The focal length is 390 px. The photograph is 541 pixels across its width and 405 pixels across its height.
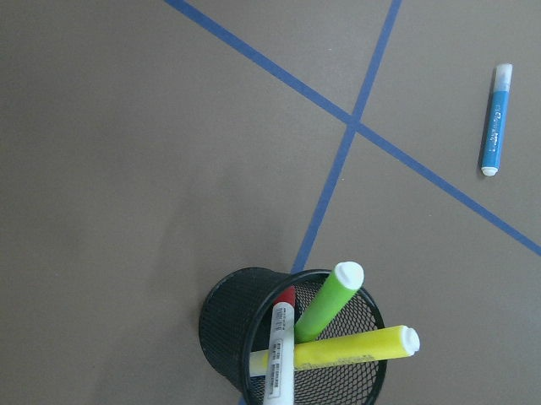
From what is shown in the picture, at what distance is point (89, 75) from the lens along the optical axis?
263mm

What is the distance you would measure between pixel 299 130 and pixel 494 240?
25.2cm

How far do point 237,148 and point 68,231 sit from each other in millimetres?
131

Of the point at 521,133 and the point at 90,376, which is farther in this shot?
the point at 521,133

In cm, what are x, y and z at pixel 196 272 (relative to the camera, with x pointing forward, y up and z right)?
(28.1, -4.9, -5.3)

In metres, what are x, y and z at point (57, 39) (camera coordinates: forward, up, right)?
(0.257, 0.109, -0.140)

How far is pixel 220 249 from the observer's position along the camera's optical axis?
0.290 meters

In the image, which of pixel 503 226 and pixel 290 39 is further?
pixel 503 226

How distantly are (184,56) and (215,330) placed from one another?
19.8 cm

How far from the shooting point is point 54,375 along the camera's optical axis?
0.239 metres

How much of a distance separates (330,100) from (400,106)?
7.9cm

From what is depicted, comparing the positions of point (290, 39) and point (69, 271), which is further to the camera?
point (290, 39)

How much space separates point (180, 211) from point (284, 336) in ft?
0.383

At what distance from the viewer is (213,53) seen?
302 mm

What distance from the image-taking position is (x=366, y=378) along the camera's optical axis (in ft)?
0.805

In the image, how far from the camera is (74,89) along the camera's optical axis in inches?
10.18

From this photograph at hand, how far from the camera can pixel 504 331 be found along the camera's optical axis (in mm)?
410

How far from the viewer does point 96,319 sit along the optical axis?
252 millimetres

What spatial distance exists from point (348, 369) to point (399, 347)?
2.25 inches

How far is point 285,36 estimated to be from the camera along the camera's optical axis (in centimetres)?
33.1

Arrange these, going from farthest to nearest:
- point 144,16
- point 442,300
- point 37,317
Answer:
point 442,300, point 144,16, point 37,317

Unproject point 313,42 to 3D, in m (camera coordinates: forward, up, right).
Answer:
(0.342, 0.141, 0.037)

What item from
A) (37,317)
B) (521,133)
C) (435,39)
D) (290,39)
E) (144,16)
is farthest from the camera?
(521,133)
